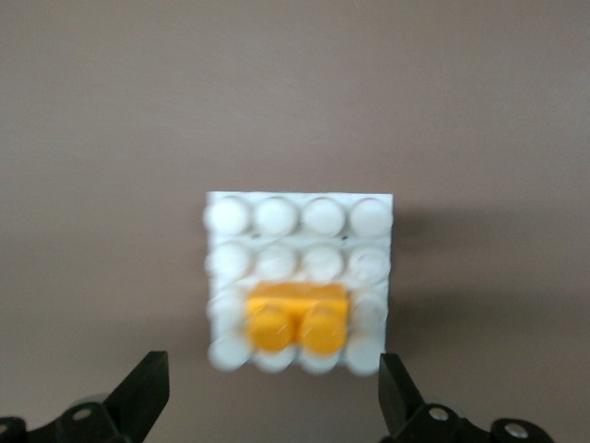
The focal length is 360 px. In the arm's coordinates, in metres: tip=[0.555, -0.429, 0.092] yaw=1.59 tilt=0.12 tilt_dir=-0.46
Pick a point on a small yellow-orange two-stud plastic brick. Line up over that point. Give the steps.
Small yellow-orange two-stud plastic brick: at (297, 317)
Spot straight below the gripper: (285, 313)
Error right in the picture ≈ 0.007 m
Error up in the picture ≈ -0.005 m
Picture right, in the arm's axes = (cos(yaw), sin(yaw)) = (cos(1.59), sin(1.59)) = (-0.019, 1.000)
Picture up, in the arm's axes = (-sin(yaw), cos(yaw)) = (-1.000, -0.019)
Move = error right × picture right + error up × picture up = 0.007 × (-0.019, 1.000) + (-0.005) × (-1.000, -0.019) = (0.005, 0.007) m
Goal = tip + move = (0.555, -0.429) + (0.005, 0.007) = (0.560, -0.422) m
Length of the move = √(0.005² + 0.007²) = 0.009 m
Already lined up (within 0.02 m)? 0.009 < 0.02, so yes
